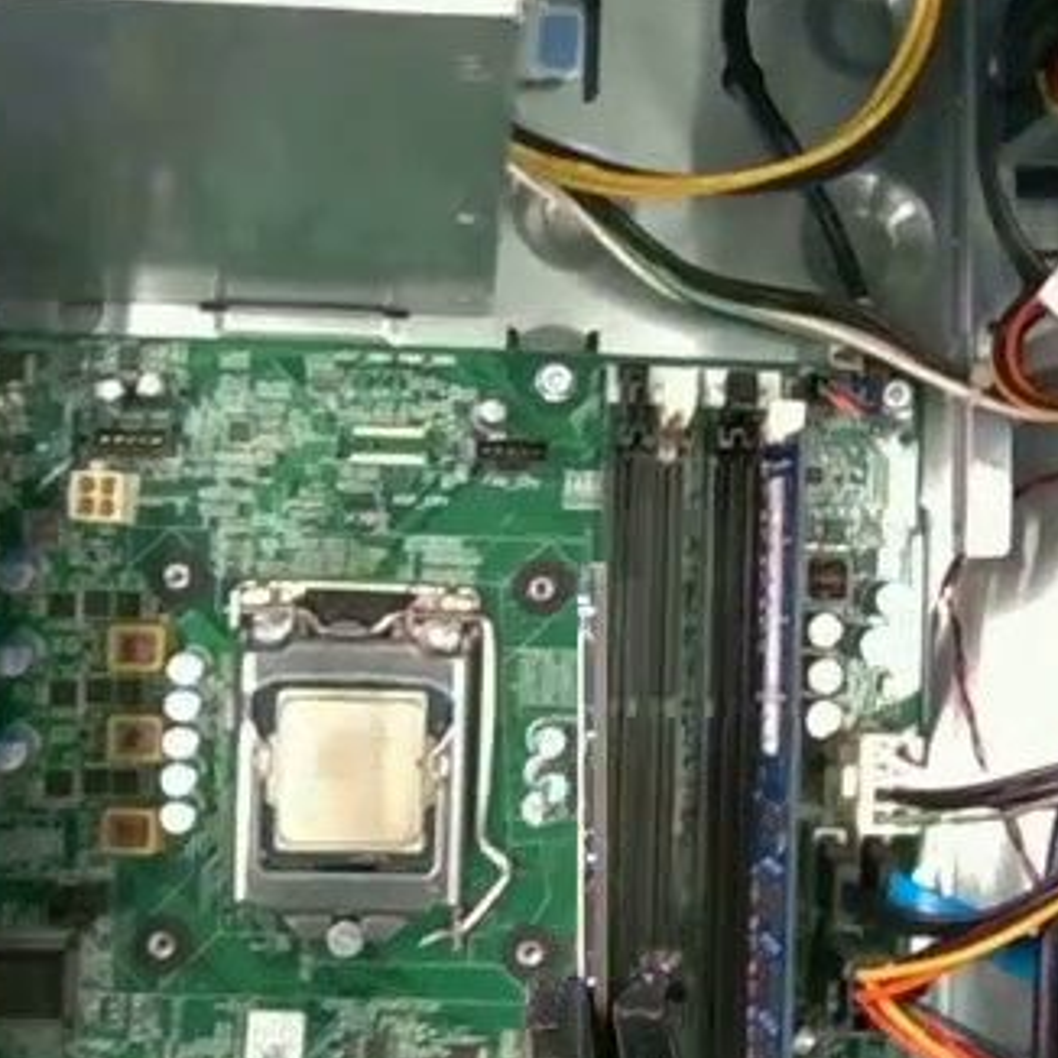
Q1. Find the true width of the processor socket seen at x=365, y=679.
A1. Approx. 49 millimeters

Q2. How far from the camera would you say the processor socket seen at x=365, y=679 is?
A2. Approx. 261 millimeters

